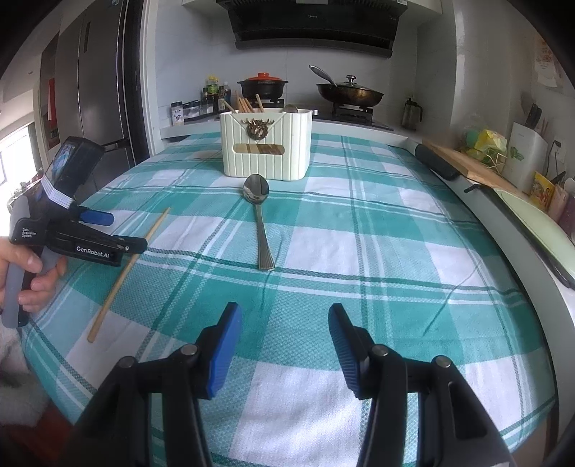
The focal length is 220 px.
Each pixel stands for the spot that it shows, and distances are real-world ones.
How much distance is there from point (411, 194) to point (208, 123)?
78.5cm

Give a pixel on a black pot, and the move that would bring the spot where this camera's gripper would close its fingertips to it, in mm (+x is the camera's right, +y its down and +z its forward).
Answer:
[264,86], offset (-91, -793, 699)

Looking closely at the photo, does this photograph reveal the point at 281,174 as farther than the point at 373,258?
Yes

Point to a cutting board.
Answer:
[464,160]

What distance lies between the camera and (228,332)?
0.302ft

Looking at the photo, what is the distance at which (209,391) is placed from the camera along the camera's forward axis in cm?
6.2

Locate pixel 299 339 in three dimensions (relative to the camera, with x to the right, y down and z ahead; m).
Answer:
(0.012, 0.070, 0.160)

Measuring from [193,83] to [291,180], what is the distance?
3.515 ft

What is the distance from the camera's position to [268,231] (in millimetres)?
270

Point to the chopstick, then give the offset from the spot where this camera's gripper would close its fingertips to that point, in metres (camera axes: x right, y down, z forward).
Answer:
[124,273], offset (-0.184, -0.008, 0.076)

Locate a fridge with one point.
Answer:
(93, 79)

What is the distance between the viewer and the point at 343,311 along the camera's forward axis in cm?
10.7

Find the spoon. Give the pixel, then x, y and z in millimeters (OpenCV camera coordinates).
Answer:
(260,216), at (-32, -43, 292)

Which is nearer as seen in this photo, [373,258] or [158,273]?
[158,273]

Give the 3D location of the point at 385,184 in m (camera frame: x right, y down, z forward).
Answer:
(0.204, -0.130, 0.400)

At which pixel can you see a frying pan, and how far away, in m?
(350, 93), 0.742 m

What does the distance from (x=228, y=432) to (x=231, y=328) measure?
0.258 feet

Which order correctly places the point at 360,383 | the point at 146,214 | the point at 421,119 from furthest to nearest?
the point at 421,119 > the point at 146,214 > the point at 360,383

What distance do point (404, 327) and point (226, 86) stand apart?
1469 millimetres

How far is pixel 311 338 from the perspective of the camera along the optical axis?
0.161 meters

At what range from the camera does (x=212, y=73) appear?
3.394 ft

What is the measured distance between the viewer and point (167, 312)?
17.1 centimetres

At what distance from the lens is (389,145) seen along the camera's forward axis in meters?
0.693
